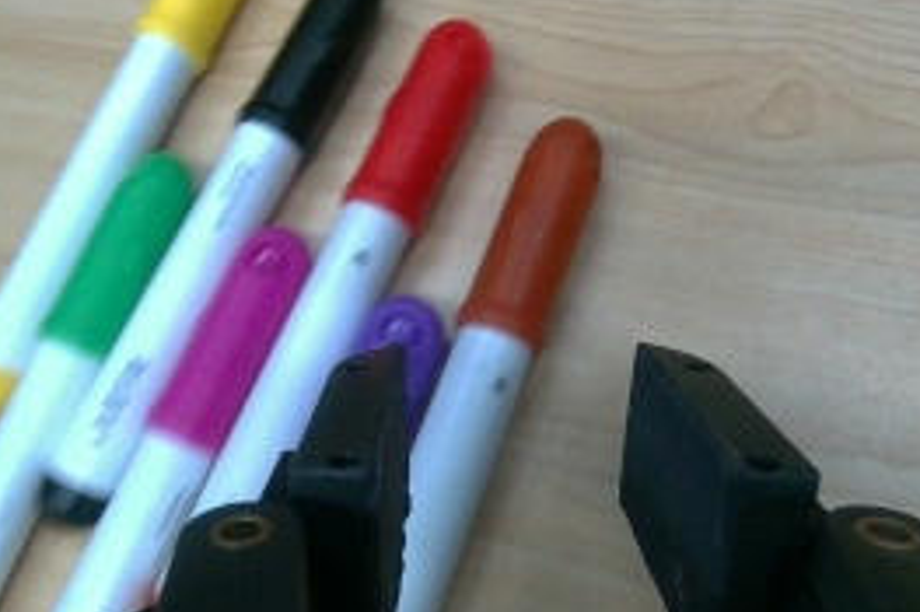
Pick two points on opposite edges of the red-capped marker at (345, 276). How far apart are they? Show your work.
Actual span ≈ 1.3 cm
Edges: (317, 262), (380, 294)
Span in pixels = √((380 − 317)² + (294 − 262)²) = 71 px
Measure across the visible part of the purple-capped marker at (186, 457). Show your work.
Actual span ≈ 1.3 cm
Edges: (146, 437), (209, 469)
Span in pixels = √((209 − 146)² + (469 − 437)²) = 71 px
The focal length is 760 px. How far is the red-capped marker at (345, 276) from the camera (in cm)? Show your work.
Distance from the camera = focal length × actual span / span in pixels = 760 × 1.3 / 71 = 13.9 cm
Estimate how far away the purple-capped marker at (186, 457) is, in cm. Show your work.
Distance from the camera = focal length × actual span / span in pixels = 760 × 1.3 / 71 = 13.9 cm
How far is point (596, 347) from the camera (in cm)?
14.7
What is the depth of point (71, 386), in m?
0.151
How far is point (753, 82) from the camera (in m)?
0.156
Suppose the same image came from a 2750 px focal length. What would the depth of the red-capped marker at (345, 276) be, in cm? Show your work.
Distance from the camera = focal length × actual span / span in pixels = 2750 × 1.3 / 71 = 50.4 cm
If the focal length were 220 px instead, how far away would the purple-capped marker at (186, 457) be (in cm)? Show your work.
Distance from the camera = focal length × actual span / span in pixels = 220 × 1.3 / 71 = 4.0 cm
